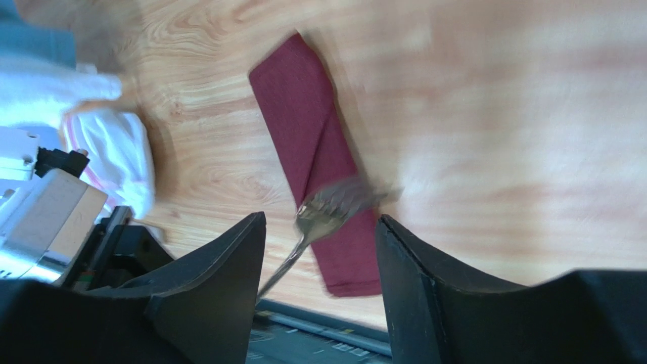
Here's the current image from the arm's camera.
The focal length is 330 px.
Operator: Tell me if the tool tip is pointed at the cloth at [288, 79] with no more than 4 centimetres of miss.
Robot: no
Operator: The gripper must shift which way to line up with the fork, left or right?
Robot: right
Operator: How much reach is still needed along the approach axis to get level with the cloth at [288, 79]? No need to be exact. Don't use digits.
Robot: nineteen centimetres
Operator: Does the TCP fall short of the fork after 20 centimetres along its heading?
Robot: no
